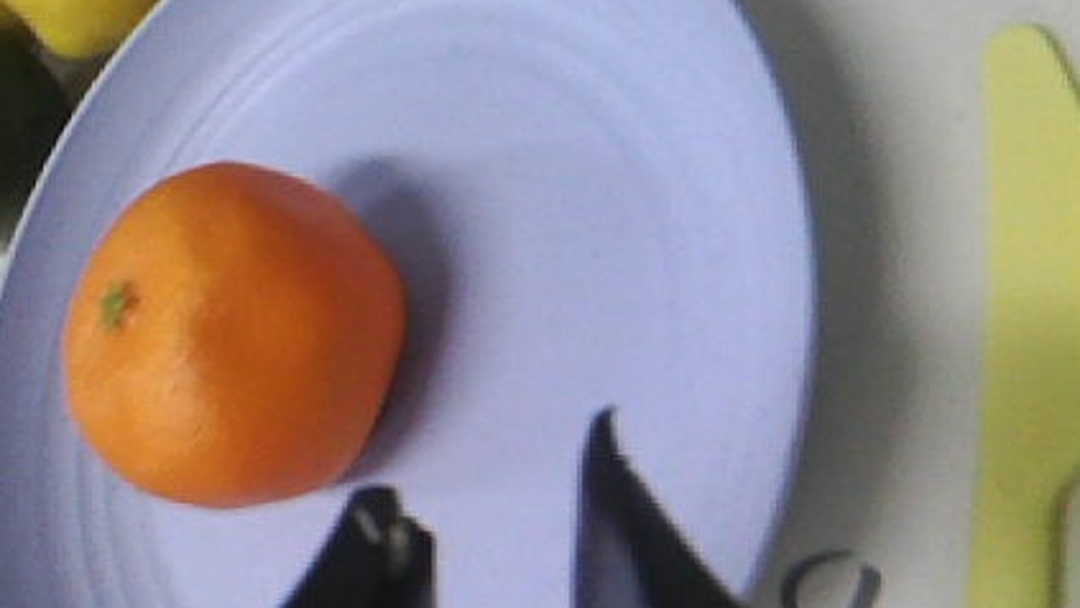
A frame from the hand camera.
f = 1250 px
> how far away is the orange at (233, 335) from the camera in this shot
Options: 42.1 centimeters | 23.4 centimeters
23.4 centimeters
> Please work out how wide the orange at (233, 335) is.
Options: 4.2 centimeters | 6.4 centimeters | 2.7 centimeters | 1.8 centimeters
6.4 centimeters
